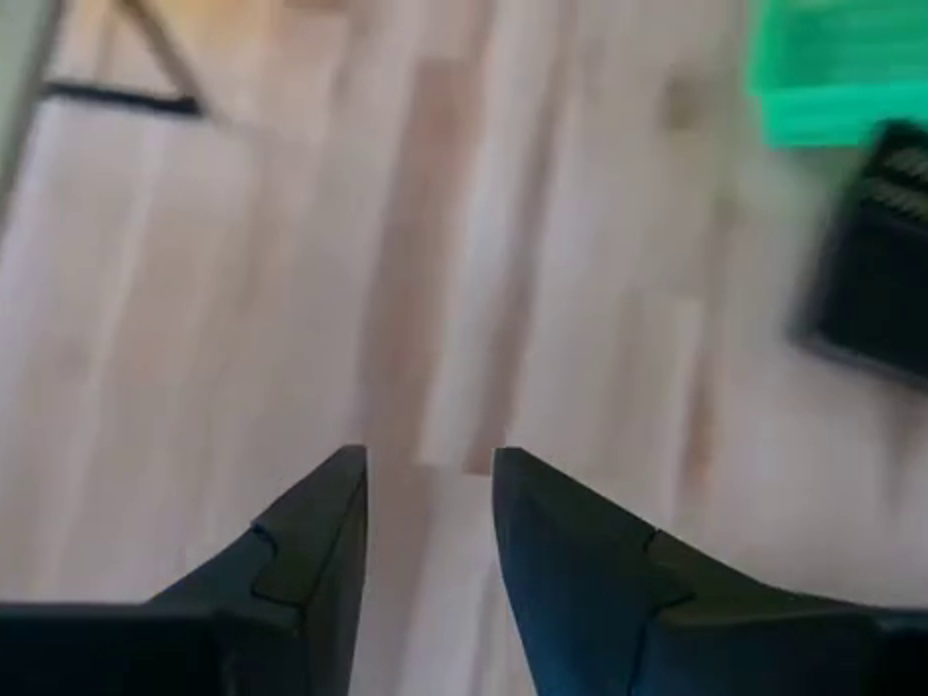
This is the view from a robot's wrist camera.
**vertical gripper-frame offset to the bright green basket at x=865, y=63 (centimeters)?**
Up by 9 cm.

**Would the hand remain short of the bright green basket at x=865, y=63 following a 70 cm forward move along its axis? Reply YES or NO.**
NO.

**How far across, left or right, is the bright green basket at x=865, y=63 from the jaws (centimeters)?**
Right by 26 cm.

